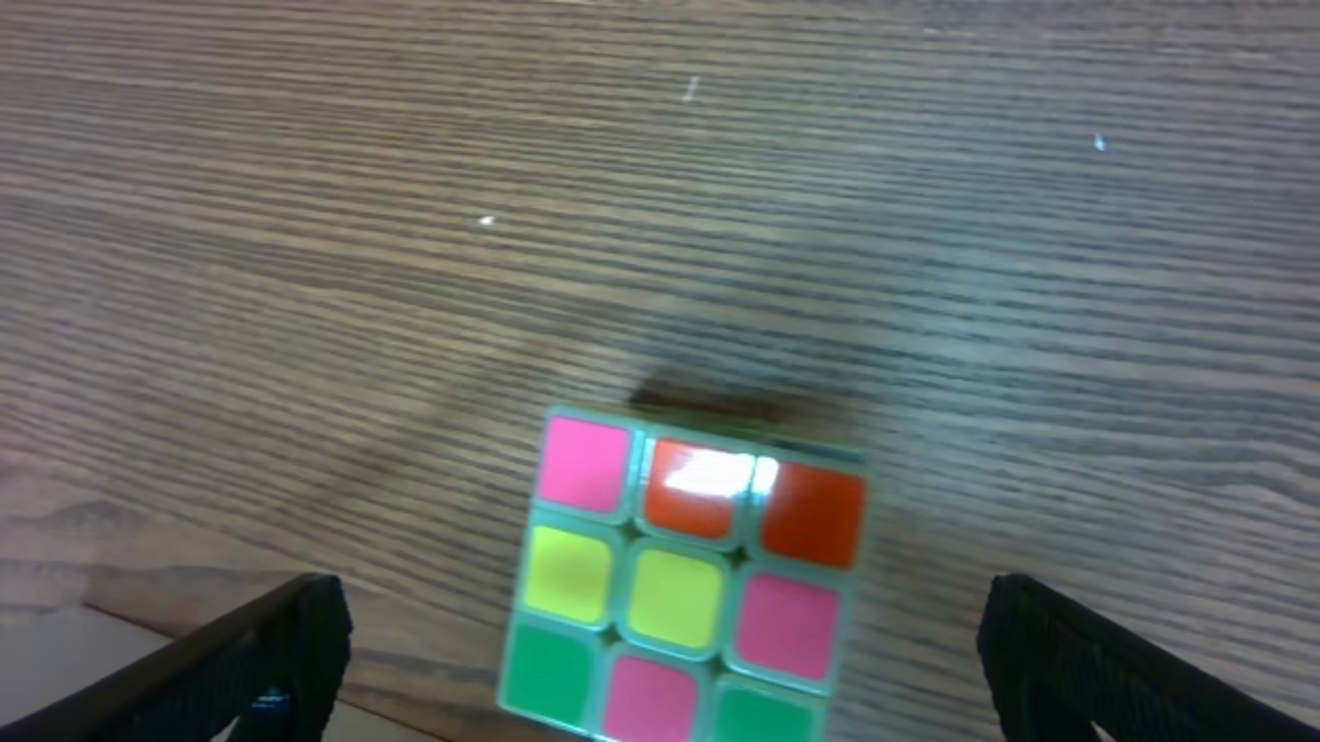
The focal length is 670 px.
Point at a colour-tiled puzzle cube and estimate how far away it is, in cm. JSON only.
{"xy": [694, 536], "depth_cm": 11.0}
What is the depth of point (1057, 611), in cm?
7.8
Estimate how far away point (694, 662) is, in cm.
10.9
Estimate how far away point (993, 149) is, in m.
0.153
